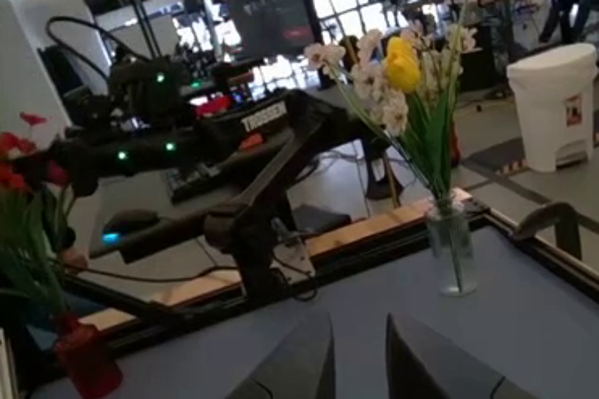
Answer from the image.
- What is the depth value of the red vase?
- 68.9 cm or so.
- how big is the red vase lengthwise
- Looks like 12.2 cm.
